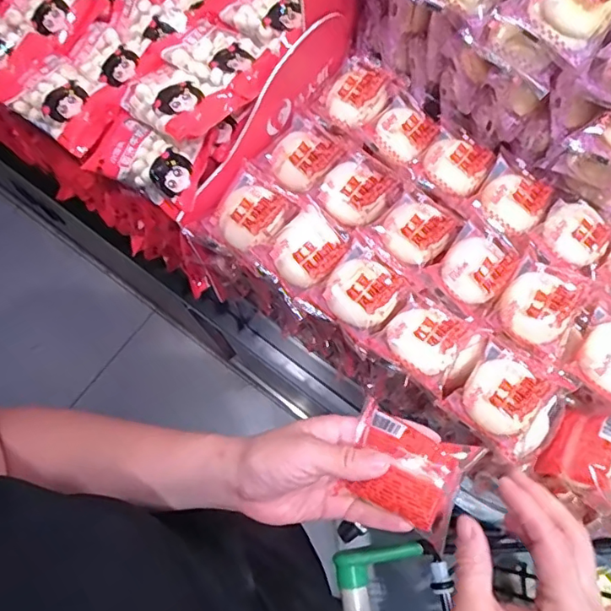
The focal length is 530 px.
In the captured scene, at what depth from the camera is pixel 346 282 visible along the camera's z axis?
434mm

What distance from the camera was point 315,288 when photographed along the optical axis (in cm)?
45.2

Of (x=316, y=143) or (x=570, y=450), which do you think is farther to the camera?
(x=316, y=143)

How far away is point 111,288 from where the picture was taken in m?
1.632

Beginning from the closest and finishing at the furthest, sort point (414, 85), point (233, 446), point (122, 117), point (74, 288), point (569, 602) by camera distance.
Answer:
point (569, 602) < point (233, 446) < point (122, 117) < point (414, 85) < point (74, 288)

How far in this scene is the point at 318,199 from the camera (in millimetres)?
495

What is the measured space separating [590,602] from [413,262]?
274 mm

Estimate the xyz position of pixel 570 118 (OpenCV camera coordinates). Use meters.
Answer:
(0.216, -0.152, 0.430)

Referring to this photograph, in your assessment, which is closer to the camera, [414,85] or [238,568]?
[238,568]

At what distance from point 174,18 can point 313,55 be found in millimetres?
150

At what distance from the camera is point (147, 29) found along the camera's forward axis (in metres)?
0.528

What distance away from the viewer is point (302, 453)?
14.39 inches

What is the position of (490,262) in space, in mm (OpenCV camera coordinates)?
(156, -37, 446)

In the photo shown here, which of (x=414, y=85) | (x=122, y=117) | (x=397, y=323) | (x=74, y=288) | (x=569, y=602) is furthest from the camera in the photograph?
(x=74, y=288)

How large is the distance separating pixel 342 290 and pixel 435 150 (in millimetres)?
174

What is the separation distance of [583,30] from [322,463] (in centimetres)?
34.8

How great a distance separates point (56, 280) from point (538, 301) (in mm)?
1658

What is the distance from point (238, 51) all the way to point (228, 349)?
109.7 centimetres

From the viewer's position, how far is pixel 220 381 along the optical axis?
1595 mm

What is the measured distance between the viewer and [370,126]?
52.3 cm

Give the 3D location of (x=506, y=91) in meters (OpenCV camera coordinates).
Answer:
(0.166, -0.176, 0.436)

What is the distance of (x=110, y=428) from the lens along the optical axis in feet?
1.403
